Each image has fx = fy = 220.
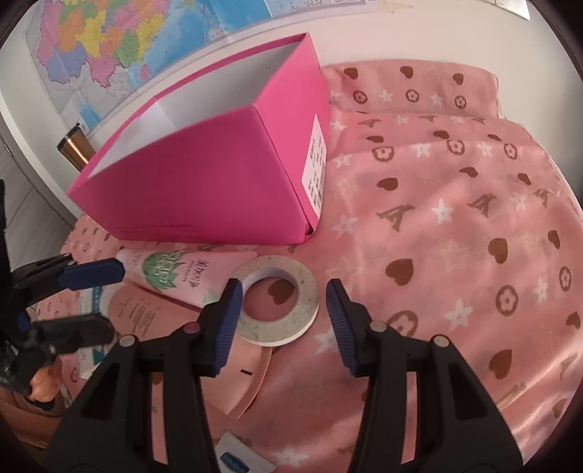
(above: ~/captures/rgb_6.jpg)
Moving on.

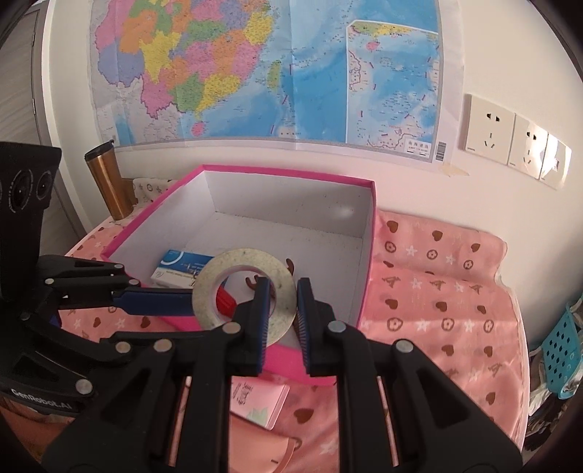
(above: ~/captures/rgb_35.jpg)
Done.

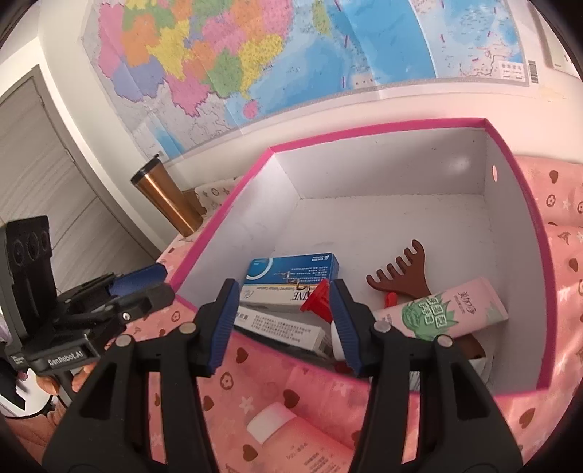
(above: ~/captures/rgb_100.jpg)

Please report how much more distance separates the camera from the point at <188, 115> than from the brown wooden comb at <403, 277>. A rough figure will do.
20cm.
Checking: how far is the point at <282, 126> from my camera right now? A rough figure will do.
32cm.
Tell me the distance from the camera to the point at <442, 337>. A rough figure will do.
6cm.
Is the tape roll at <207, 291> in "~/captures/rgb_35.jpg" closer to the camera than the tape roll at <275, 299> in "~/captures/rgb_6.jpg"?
Yes.
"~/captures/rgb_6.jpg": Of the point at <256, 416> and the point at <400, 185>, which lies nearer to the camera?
The point at <256, 416>.
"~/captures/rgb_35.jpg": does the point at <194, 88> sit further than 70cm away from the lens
No.
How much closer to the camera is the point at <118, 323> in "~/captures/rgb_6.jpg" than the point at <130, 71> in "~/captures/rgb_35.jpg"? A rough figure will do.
20cm.
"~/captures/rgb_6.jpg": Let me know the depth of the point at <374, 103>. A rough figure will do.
26cm.
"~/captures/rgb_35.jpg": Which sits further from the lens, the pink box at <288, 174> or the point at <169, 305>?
The pink box at <288, 174>.
